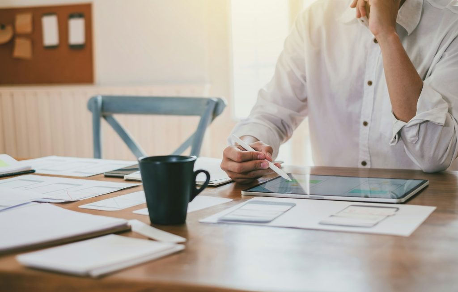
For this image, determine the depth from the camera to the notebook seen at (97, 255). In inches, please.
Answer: 34.2 inches.
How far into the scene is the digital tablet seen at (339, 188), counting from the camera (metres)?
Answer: 1.228 metres.
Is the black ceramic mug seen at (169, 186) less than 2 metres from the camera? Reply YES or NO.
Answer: YES.
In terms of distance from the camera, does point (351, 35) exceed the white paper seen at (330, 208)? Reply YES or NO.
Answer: YES.
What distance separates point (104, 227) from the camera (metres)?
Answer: 0.966 metres.
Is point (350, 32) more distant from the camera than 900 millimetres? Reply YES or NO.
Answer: YES.
